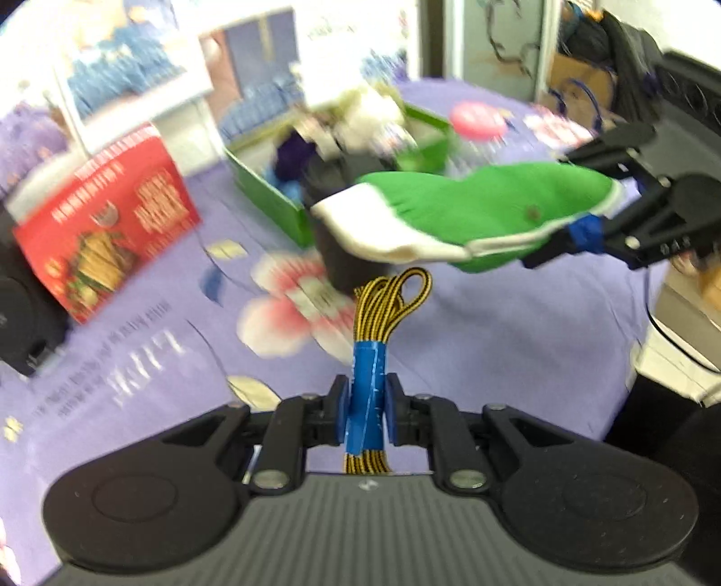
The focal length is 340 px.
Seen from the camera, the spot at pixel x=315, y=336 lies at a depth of 12 inches.
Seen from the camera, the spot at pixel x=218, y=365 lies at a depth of 11 inches.
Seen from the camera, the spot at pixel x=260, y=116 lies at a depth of 20 inches.
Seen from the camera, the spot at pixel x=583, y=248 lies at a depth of 6 inches.
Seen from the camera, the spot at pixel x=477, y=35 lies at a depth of 29 inches.
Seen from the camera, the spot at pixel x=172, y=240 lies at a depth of 16 inches.
